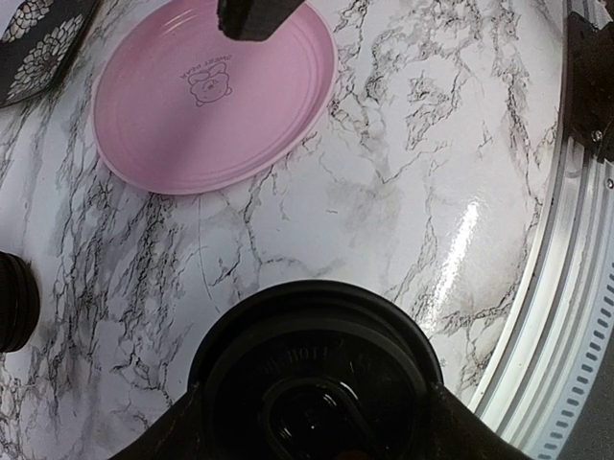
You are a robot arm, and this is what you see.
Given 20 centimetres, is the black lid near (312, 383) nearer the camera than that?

Yes.

